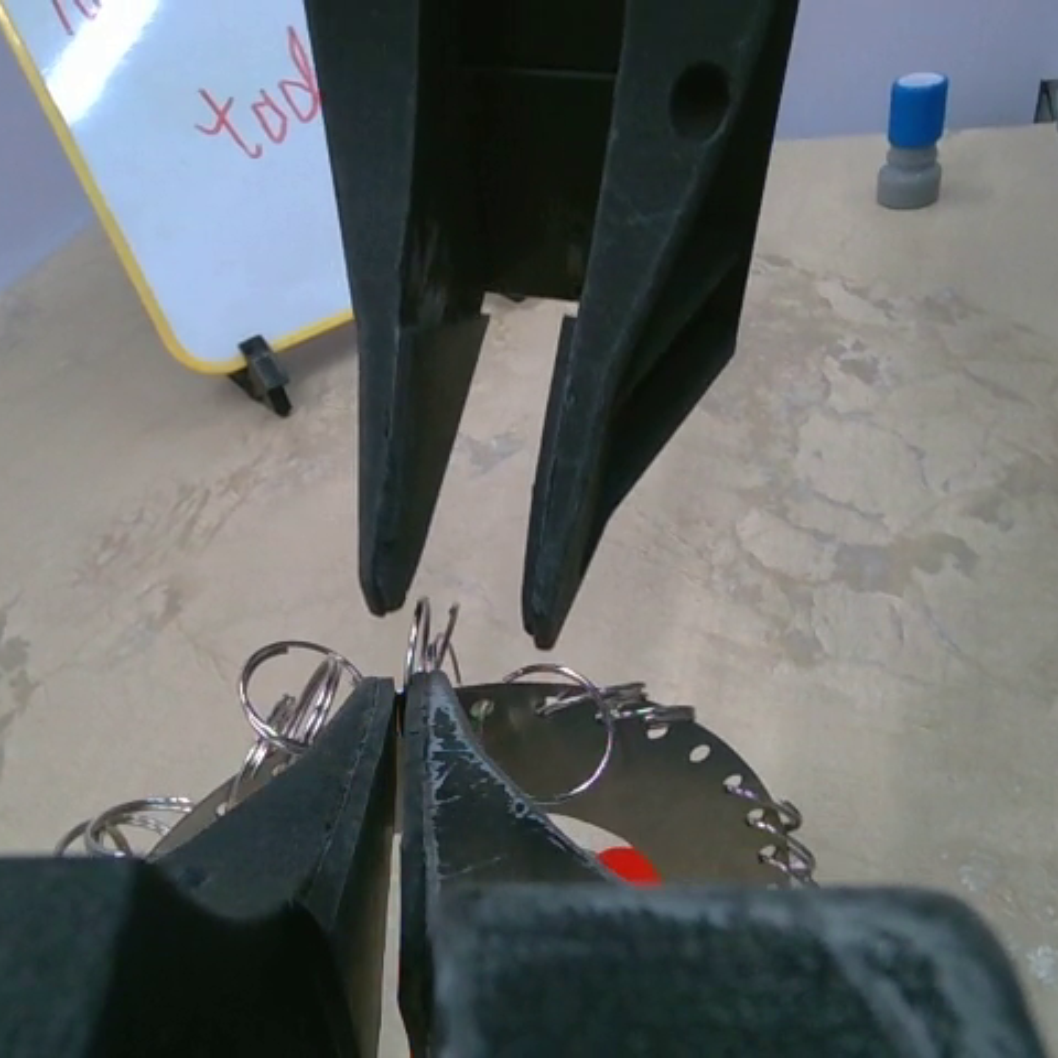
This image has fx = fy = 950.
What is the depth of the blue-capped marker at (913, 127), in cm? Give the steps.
Physical size: about 6.7 cm
Opposite edges: (907, 207), (918, 73)
Apparent size = sqrt((918 - 907)^2 + (207 - 73)^2) = 134 px
Depth = focal length * physical size / apparent size = 950 * 6.7 / 134 = 47.5 cm
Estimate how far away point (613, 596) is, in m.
0.349
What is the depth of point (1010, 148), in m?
0.550
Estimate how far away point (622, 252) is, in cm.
13.1
